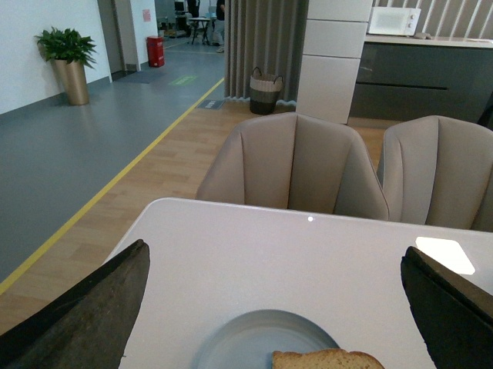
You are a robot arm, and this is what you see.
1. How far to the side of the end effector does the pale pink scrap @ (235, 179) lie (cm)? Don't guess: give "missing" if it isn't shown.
missing
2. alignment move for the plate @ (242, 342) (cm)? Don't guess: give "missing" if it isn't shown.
Left 1.4 cm, down 33.7 cm
